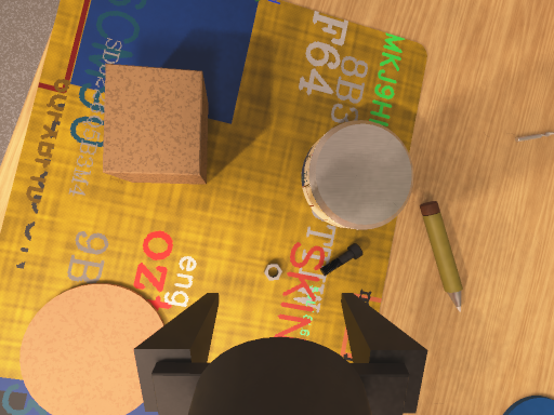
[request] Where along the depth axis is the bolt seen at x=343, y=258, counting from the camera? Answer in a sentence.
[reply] The camera depth at the bolt seen at x=343, y=258 is 10.6 inches.
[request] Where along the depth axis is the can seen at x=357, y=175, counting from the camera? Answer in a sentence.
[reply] The camera depth at the can seen at x=357, y=175 is 9.7 inches.
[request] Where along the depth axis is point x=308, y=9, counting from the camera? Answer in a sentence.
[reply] The camera depth at point x=308, y=9 is 11.1 inches.
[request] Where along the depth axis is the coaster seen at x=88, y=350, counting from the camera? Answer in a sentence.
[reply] The camera depth at the coaster seen at x=88, y=350 is 9.7 inches.
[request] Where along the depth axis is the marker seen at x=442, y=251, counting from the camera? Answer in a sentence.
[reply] The camera depth at the marker seen at x=442, y=251 is 11.1 inches.
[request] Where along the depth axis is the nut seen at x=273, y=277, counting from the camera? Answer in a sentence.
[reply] The camera depth at the nut seen at x=273, y=277 is 10.5 inches.
